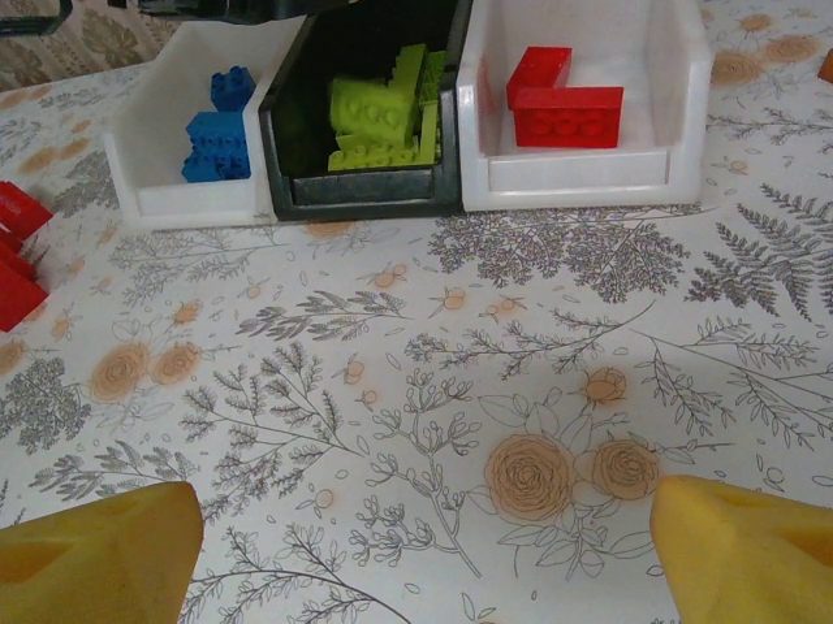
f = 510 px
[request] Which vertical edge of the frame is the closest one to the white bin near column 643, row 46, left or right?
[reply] right
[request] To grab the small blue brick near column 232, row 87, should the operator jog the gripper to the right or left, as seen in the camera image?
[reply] left
